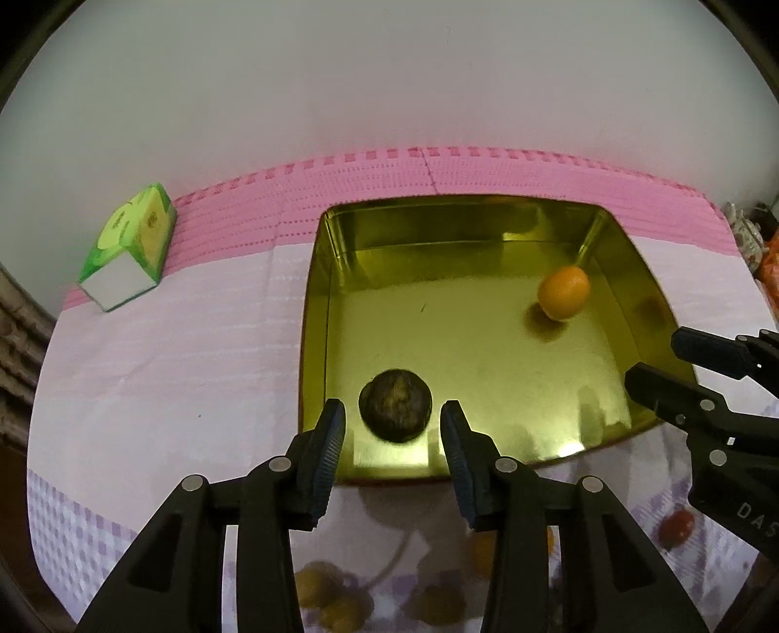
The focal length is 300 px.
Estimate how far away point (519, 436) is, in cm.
15.8
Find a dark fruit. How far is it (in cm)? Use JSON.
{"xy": [396, 412], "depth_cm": 14.4}
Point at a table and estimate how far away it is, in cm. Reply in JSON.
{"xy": [161, 370], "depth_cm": 19.1}
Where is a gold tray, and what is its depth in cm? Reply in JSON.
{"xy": [312, 312], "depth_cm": 16.0}
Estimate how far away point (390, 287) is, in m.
0.216
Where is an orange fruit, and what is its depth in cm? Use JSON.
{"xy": [564, 292], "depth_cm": 16.9}
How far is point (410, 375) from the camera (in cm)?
15.8
